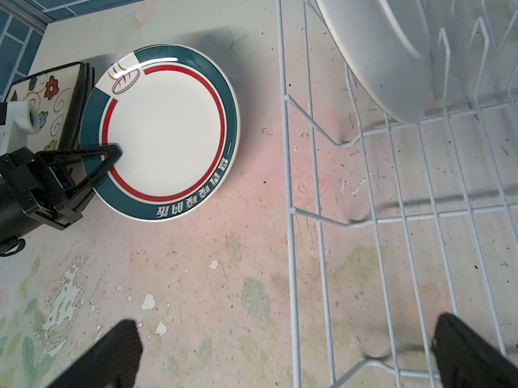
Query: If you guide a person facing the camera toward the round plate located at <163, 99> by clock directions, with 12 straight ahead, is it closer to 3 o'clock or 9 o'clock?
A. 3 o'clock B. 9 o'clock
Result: A
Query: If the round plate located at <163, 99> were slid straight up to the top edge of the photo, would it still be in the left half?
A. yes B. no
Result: A
